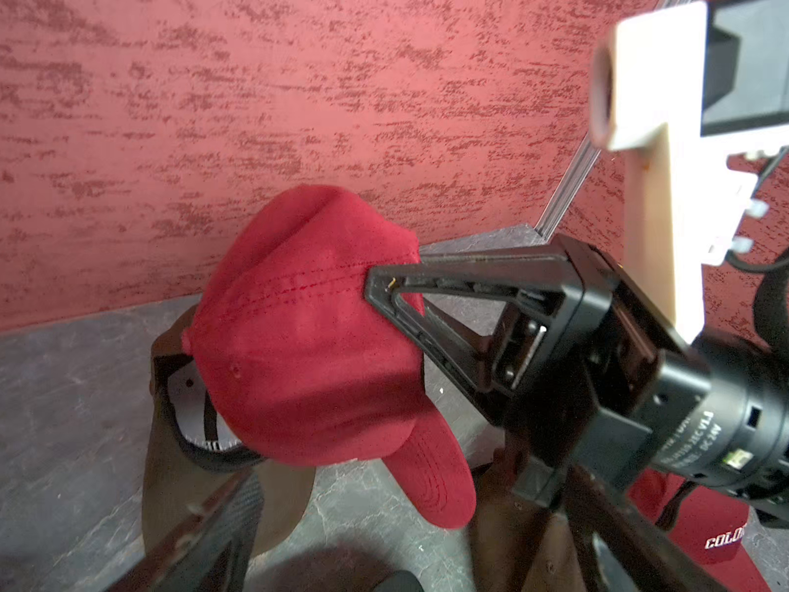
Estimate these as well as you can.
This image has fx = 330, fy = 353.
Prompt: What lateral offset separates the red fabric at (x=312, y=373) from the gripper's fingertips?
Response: 4.5 cm left.

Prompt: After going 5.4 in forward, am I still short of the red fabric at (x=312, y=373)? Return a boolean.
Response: False

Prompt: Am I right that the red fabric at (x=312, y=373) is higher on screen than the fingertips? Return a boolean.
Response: True.

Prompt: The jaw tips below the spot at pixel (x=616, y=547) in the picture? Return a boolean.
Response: False.

